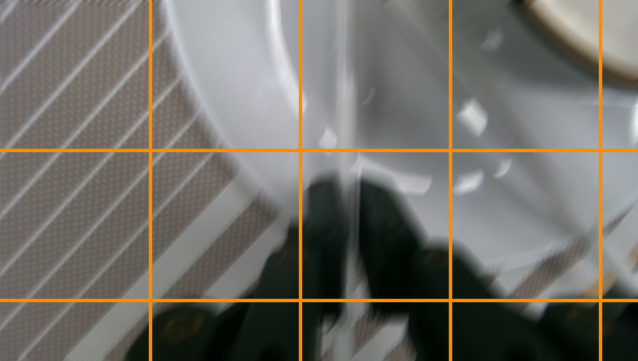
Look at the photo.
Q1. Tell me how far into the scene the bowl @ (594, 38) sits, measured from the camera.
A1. 10.0 centimetres.

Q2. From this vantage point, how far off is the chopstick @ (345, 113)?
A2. 9.4 centimetres.

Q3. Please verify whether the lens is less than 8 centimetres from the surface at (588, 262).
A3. No.

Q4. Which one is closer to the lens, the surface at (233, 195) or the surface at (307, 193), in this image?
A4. The surface at (307, 193).

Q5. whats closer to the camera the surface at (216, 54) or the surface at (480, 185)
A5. The surface at (216, 54).

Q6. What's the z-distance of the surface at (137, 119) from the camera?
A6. 11.7 centimetres.

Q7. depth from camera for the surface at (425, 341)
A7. 6.4 centimetres.

